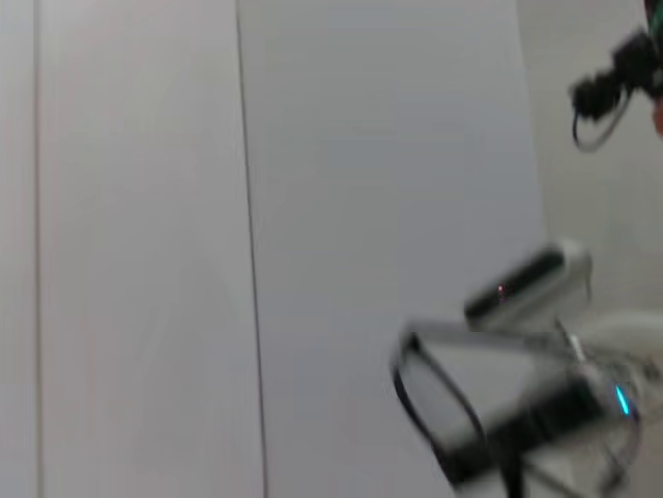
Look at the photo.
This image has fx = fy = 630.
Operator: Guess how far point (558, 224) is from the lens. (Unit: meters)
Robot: 1.710 m
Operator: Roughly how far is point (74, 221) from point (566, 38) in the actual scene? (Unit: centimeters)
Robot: 152.5 cm
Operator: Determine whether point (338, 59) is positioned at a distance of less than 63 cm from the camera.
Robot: nope
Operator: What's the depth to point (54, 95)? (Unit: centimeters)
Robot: 54.0 cm
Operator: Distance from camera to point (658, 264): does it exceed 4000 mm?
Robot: nope
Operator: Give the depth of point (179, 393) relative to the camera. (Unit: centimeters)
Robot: 66.5 cm
